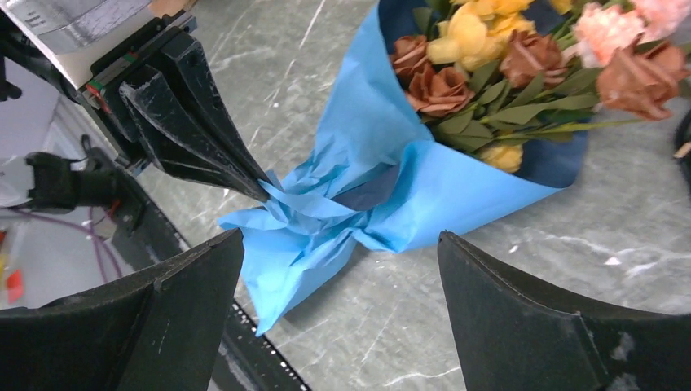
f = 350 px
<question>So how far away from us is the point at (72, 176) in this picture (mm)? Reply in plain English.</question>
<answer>From the viewpoint of this photo, the point at (72, 176) is 560 millimetres away.</answer>
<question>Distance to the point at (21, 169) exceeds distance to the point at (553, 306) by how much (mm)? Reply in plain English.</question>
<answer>The additional distance from the camera to the point at (21, 169), beyond the point at (553, 306), is 414 millimetres.</answer>
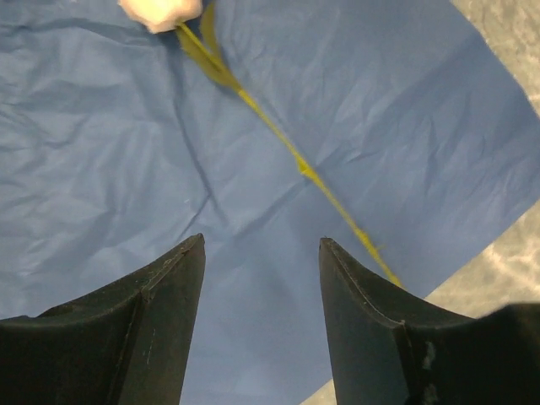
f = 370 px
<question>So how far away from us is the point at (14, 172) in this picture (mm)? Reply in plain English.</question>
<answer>From the viewpoint of this photo, the point at (14, 172) is 225 millimetres away.</answer>
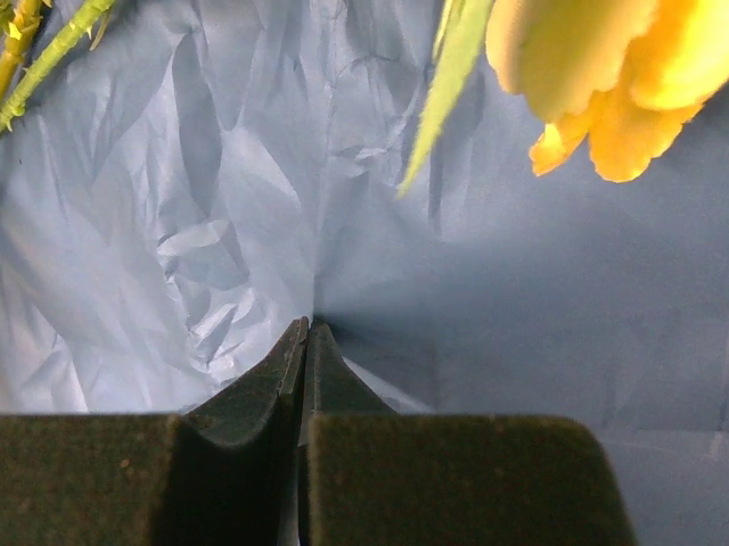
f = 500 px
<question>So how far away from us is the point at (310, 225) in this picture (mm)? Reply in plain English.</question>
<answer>From the viewpoint of this photo, the point at (310, 225) is 129 millimetres away.</answer>
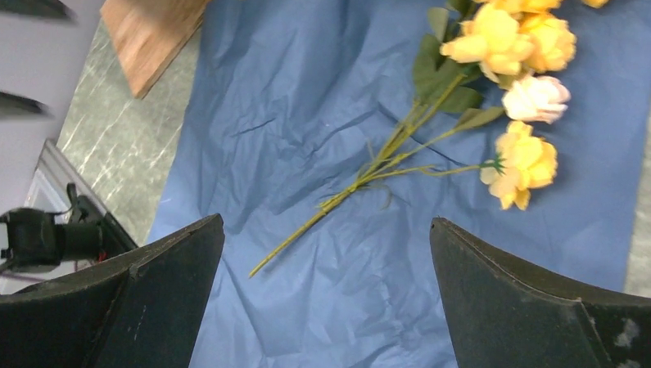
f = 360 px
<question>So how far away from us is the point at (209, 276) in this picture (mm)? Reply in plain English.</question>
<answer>From the viewpoint of this photo, the point at (209, 276) is 136 millimetres away.</answer>
